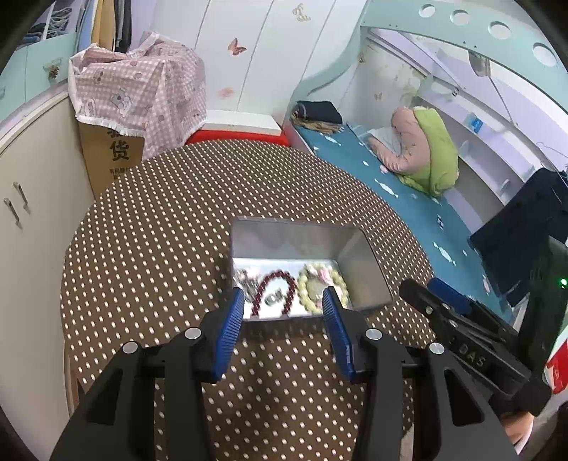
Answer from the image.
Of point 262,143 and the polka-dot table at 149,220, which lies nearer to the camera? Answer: The polka-dot table at 149,220 is nearer.
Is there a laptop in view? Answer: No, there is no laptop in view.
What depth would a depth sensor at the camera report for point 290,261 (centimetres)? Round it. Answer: Looks like 26 centimeters.
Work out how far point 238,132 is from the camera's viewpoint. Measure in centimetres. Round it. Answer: Depth: 125 centimeters.
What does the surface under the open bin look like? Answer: Dark brown with white polka dots
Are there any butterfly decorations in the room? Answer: Yes, there are.
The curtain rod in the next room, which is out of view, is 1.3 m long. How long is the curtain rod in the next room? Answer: 1.3 m
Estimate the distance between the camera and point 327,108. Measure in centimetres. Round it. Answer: I'd estimate 137 centimeters.
